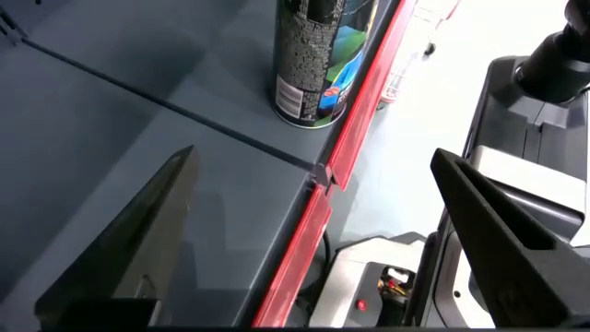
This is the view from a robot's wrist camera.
Not the pixel distance, the real one: how far is pixel [124, 160] from pixel [66, 288] (centimeters)? 18.8
Depth of pixel [339, 221] from the viewer (centimeters)? 114.0
Is pixel [124, 160] more than 60 cm from where the picture was taken? no
What's the depth to pixel [285, 154] (centimeters)? 24.6
How far from the camera would you say pixel [569, 108] is (centimeters)? 44.4
